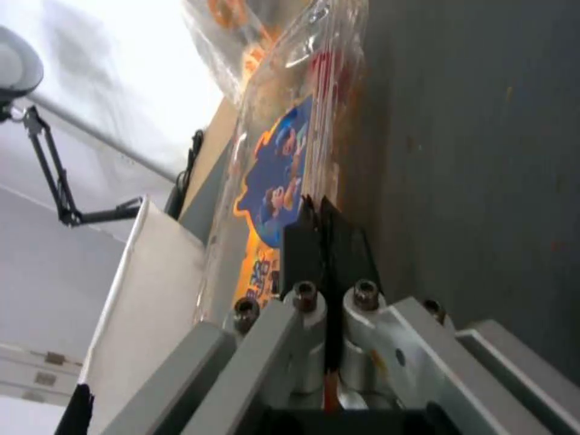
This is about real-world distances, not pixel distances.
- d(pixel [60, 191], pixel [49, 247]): 33 cm
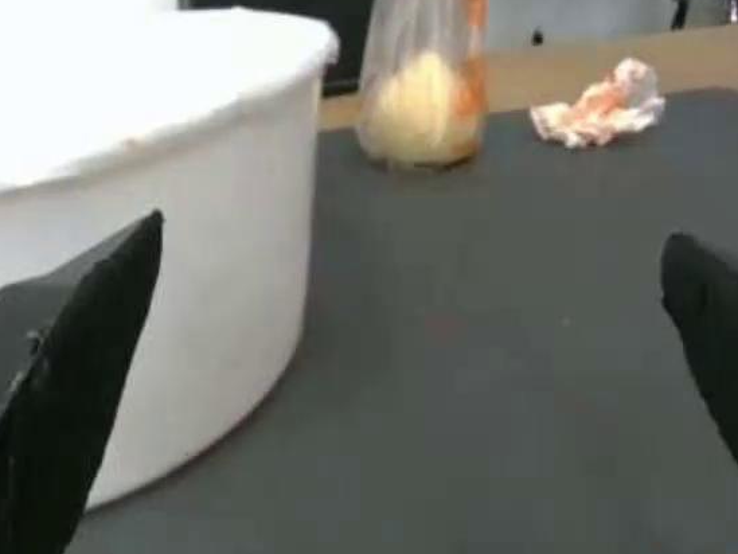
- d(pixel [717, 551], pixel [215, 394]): 15 cm
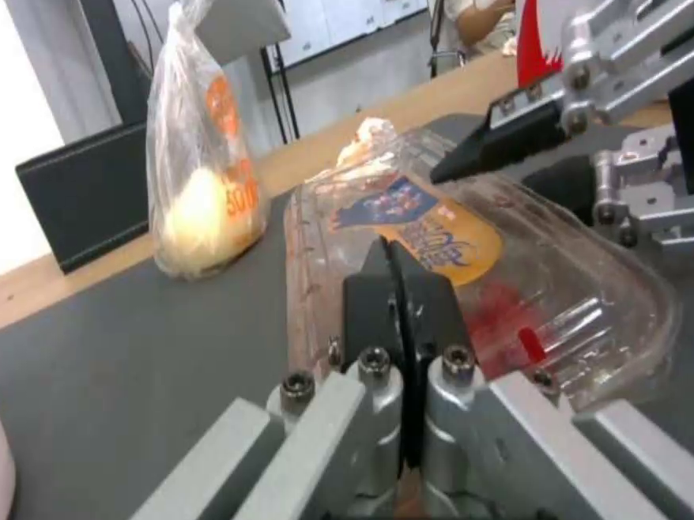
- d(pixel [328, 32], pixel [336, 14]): 11 cm
